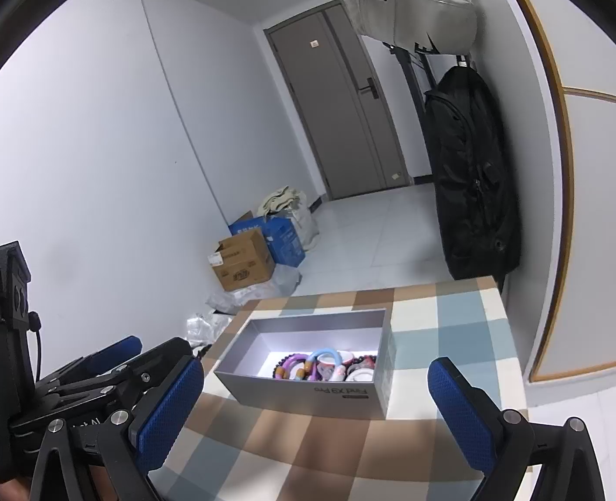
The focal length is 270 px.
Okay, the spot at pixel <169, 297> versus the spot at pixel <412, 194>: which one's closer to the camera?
the spot at pixel <169, 297>
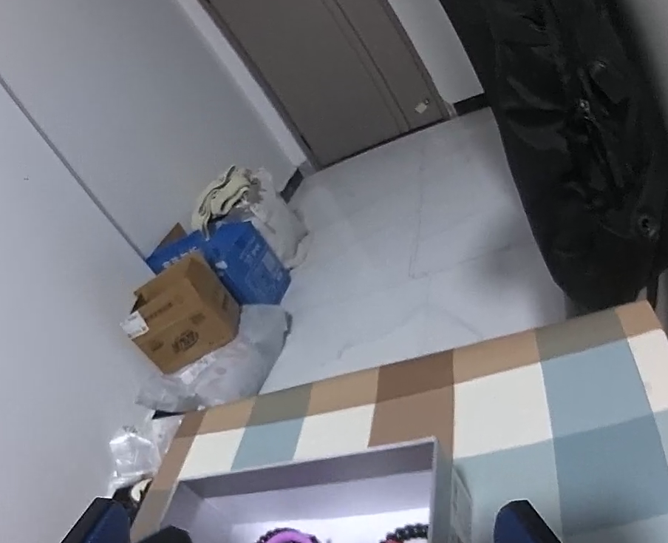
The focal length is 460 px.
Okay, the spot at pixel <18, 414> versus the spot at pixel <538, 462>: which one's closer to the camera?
the spot at pixel <538, 462>
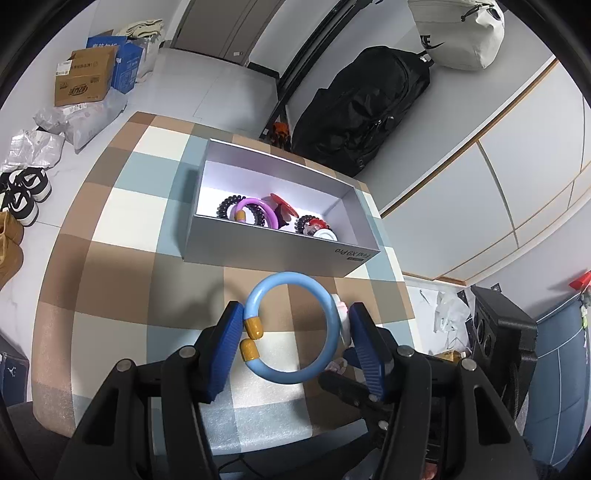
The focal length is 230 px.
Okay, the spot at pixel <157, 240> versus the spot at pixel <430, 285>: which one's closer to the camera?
the spot at pixel <157, 240>
